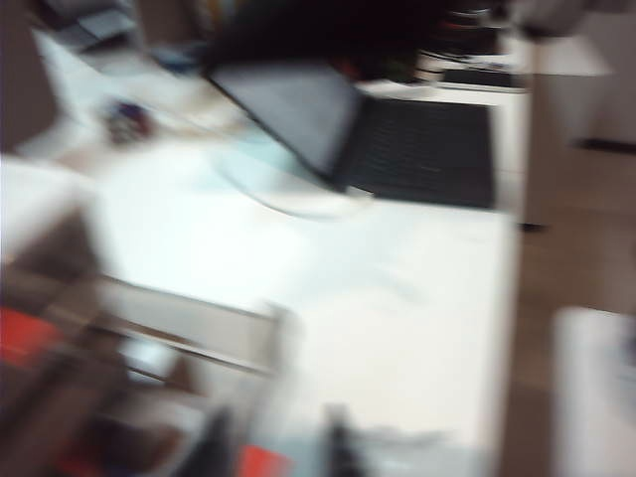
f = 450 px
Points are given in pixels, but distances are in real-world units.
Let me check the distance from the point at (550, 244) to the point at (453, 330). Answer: Taking depth into account, the point at (550, 244) and the point at (453, 330) are 114.5 centimeters apart.
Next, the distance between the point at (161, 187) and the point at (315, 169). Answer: The Euclidean distance from the point at (161, 187) to the point at (315, 169) measures 22.7 centimeters.
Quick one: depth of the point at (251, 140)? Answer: Measured from the camera, the point at (251, 140) is 75.8 centimeters away.
